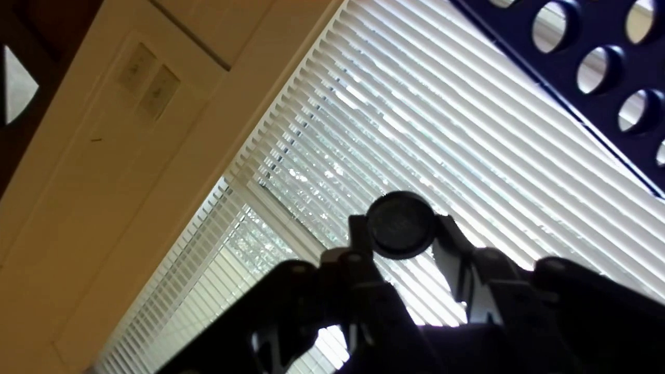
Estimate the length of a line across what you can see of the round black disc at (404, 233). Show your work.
True size ≈ 3.0 cm
Endpoints: (395, 192), (410, 257)
Size in pixels = sqrt((410 - 395)^2 + (257 - 192)^2) = 67 px
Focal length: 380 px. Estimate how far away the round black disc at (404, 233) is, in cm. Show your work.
Depth = focal length * true size / size in pixels = 380 * 3.0 / 67 = 17.0 cm
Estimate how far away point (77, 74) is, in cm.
95.4
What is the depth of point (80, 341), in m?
0.94
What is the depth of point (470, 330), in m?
0.10
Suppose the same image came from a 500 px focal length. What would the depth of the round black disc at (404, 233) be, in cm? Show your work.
Depth = focal length * true size / size in pixels = 500 * 3.0 / 67 = 22.4 cm
